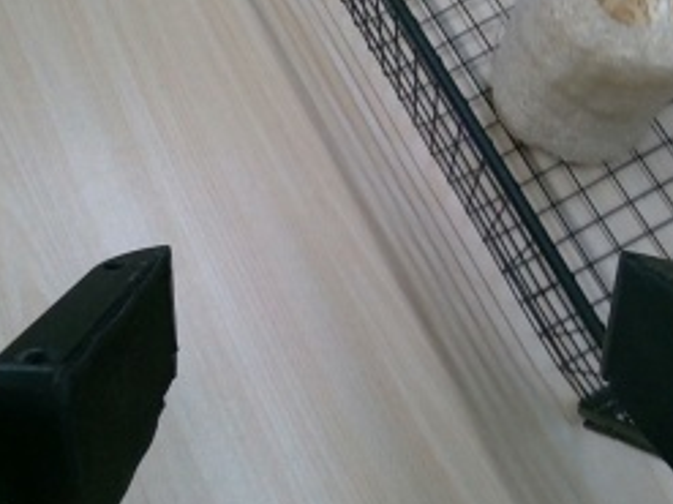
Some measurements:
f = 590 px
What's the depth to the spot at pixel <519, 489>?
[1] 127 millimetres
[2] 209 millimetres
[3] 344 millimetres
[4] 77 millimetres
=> [2]
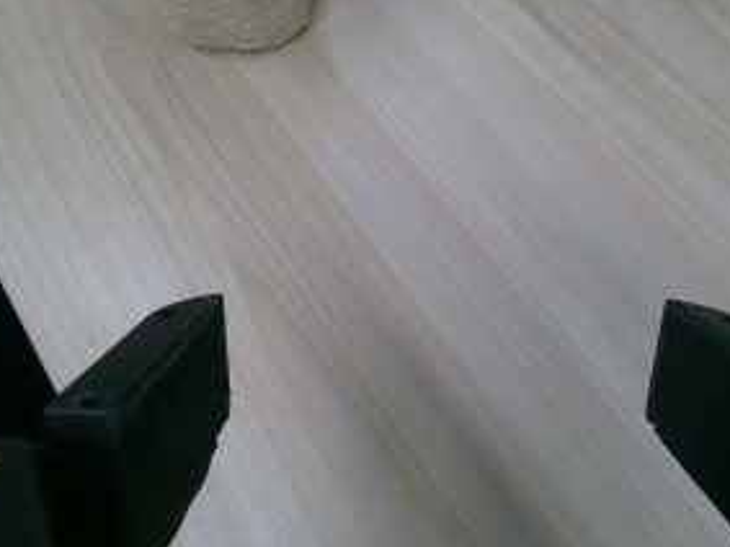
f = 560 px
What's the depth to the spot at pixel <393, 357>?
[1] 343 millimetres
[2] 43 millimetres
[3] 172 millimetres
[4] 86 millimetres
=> [3]
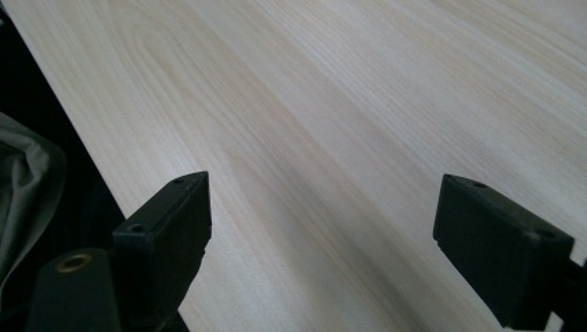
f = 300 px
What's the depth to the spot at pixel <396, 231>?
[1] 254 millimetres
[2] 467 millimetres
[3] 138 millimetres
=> [3]
